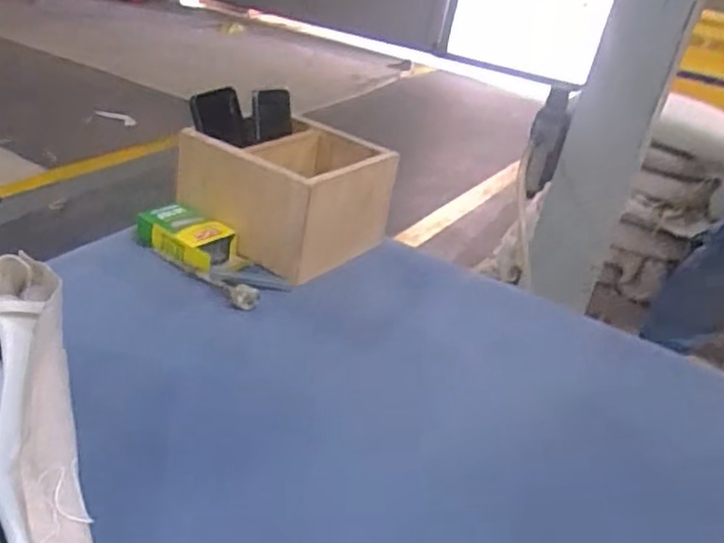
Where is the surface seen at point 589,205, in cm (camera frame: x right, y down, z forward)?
(42.5, -12.7, 143.8)

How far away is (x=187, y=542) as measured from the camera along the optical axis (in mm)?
505

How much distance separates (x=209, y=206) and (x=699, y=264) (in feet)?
3.042

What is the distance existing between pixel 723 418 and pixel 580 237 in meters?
0.767

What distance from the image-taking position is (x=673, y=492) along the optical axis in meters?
0.648

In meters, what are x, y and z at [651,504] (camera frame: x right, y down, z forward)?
(0.235, 0.195, 0.630)

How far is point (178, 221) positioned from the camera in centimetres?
86.1

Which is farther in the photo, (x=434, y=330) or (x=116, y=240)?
(x=116, y=240)

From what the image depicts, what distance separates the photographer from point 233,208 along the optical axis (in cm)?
87.3

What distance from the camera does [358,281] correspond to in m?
0.863

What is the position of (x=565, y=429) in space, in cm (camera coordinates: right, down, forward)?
(17.9, 14.5, 67.9)

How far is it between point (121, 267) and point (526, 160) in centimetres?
83.8

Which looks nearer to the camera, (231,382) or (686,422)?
(231,382)

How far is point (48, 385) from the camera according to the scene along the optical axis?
0.523 metres

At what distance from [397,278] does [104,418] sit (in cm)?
39.5

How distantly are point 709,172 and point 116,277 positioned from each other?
5.372ft

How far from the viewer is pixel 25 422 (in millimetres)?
480

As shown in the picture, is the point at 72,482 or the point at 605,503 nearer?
the point at 72,482

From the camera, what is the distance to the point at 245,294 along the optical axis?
2.535ft

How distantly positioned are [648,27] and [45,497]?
3.812 feet

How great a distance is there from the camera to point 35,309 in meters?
0.578

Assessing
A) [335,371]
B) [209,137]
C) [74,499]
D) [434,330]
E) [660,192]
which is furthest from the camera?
[660,192]

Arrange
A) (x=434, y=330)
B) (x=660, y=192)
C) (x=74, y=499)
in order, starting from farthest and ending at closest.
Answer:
1. (x=660, y=192)
2. (x=434, y=330)
3. (x=74, y=499)
